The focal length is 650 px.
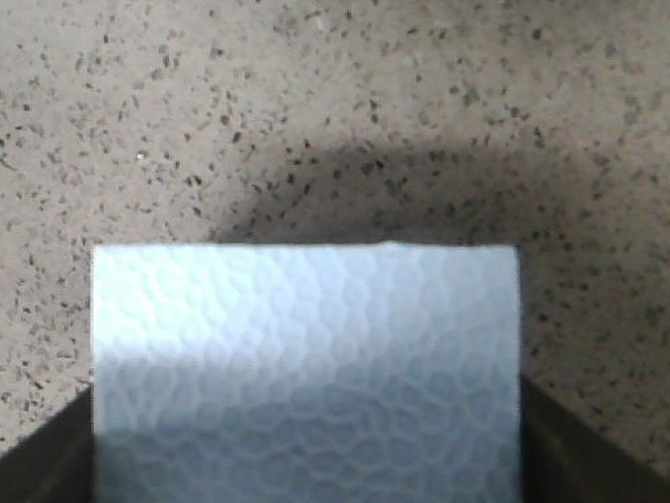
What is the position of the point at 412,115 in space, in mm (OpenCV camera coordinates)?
(18, -32, 152)

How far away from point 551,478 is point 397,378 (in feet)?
0.071

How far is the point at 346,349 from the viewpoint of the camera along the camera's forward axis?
0.282ft

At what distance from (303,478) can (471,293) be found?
3.2 cm

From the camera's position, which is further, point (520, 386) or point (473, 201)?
point (473, 201)

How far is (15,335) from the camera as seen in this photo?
165mm

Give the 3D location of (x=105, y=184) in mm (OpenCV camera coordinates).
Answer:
(-58, -17, 161)

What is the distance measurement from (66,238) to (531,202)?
0.373 ft

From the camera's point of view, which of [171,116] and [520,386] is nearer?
[520,386]

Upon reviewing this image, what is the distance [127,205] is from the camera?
161mm

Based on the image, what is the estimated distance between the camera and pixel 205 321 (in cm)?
8.5

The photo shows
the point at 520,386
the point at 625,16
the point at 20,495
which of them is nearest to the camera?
the point at 20,495

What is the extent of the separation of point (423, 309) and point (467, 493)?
0.95 inches

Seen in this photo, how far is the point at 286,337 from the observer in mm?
85

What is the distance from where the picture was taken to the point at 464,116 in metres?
0.151

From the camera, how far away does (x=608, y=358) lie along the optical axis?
0.494ft

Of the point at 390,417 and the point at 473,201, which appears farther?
the point at 473,201

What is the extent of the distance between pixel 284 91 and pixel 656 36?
84mm

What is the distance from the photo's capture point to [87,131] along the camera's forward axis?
161 mm

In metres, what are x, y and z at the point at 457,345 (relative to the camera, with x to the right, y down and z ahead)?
(0.016, 0.012, 0.088)

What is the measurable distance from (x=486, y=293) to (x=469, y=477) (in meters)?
0.024

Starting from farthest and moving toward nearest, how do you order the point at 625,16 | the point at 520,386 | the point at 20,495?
the point at 625,16 → the point at 520,386 → the point at 20,495

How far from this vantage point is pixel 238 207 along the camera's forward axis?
0.157 metres
